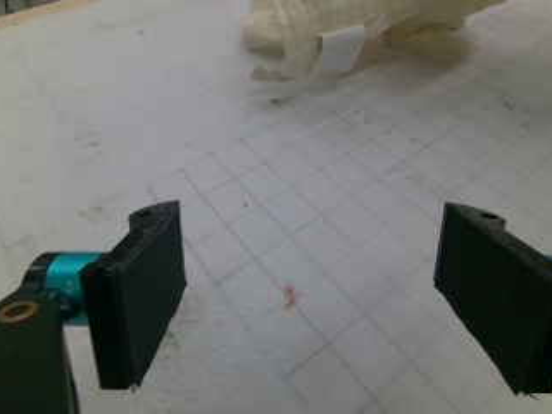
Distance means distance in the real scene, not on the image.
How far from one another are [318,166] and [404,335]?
0.317 feet

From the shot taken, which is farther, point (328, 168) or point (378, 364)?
point (328, 168)

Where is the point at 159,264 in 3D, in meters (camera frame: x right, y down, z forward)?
(-0.027, 0.013, 0.086)

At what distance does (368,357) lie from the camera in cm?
13.8

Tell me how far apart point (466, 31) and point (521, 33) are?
0.042 metres

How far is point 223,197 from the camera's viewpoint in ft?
0.625

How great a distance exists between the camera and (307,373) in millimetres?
135

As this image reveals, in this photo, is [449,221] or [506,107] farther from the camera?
[506,107]

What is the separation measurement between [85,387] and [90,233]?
0.234 feet

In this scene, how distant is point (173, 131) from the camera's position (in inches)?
8.89

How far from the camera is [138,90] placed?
0.841 ft

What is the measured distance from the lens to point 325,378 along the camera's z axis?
133mm

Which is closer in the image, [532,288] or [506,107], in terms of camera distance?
[532,288]

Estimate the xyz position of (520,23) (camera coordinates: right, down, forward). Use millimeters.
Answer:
(200, -150, 305)

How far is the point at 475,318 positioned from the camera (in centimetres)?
8.6

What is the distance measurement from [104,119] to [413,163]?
18.8 centimetres

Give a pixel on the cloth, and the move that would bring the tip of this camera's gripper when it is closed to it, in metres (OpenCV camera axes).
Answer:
[323, 26], offset (0.021, -0.121, 0.122)

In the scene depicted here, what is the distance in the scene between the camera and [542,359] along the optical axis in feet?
0.220

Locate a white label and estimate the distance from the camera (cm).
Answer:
(340, 47), 23.9 cm
